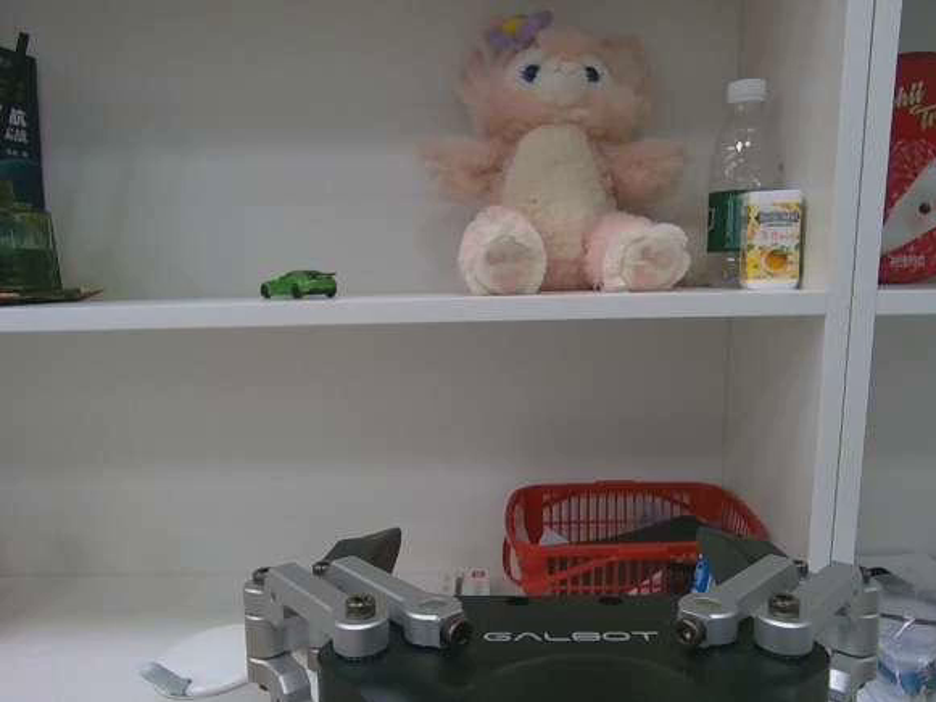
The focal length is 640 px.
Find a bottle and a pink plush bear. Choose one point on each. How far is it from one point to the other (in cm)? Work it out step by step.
Bottle: at (746, 165), depth ≈ 54.7 cm
Pink plush bear: at (556, 97), depth ≈ 57.0 cm
Gap in the image plane ≈ 17.7 cm
Depth gap = 57.0 - 54.7 = 2.3 cm
Straight-line distance = √(gap in the image plane² + depth gap²) = √(17.7² + 2.3²) = 17.8 cm
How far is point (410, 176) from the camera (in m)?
0.692
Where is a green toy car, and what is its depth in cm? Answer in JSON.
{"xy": [295, 282], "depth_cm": 54.6}
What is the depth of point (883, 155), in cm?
45.7
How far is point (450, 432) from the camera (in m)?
0.748
